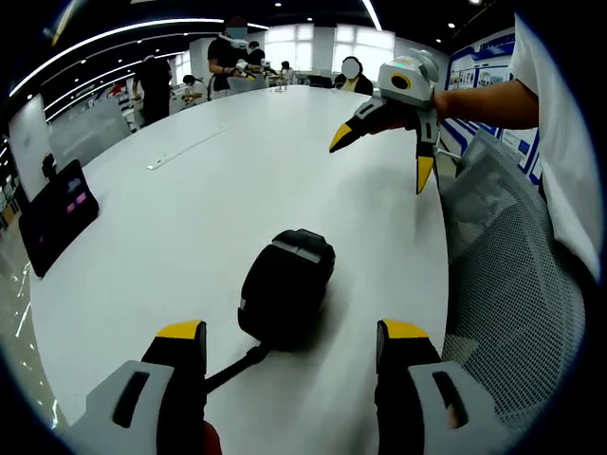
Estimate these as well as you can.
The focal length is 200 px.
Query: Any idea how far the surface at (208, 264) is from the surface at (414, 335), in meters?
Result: 0.204 meters
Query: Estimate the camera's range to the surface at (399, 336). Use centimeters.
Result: 8.5 centimeters
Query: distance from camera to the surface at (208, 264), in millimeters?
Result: 206 millimeters
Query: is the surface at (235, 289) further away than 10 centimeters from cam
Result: Yep
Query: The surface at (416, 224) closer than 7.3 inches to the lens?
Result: Nope
